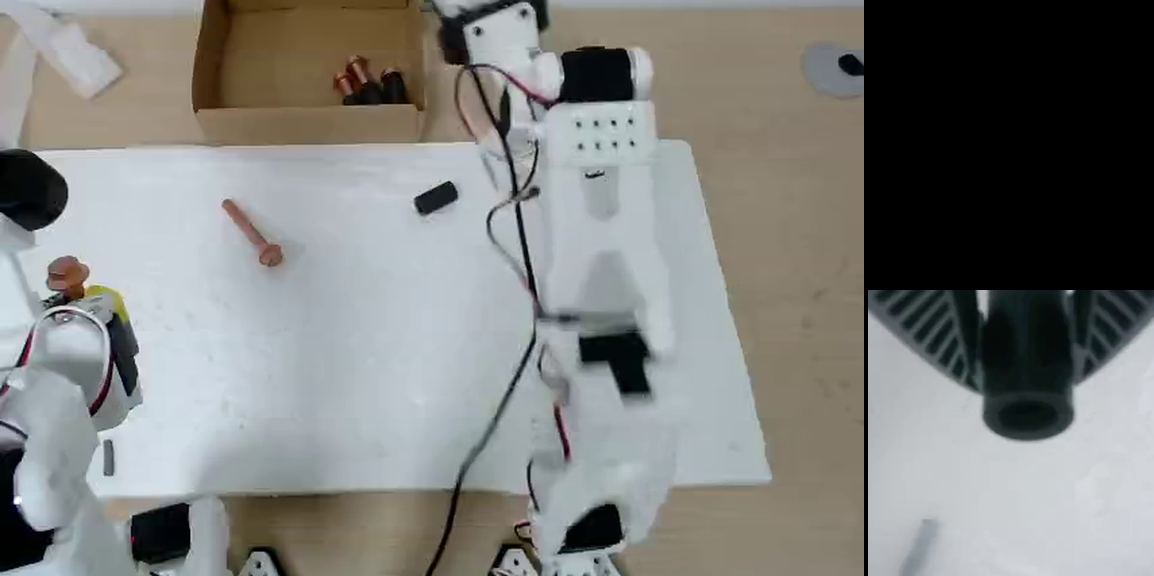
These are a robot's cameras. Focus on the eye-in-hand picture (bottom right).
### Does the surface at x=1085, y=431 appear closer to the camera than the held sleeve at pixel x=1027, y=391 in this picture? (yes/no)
no

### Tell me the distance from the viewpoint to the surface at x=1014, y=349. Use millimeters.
68 millimeters

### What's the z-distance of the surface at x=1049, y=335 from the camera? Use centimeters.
6.8 centimeters

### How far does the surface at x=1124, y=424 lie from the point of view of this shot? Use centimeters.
23.5 centimeters

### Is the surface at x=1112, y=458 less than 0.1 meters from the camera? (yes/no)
no

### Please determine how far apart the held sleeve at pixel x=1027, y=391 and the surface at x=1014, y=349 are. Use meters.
0.012 meters

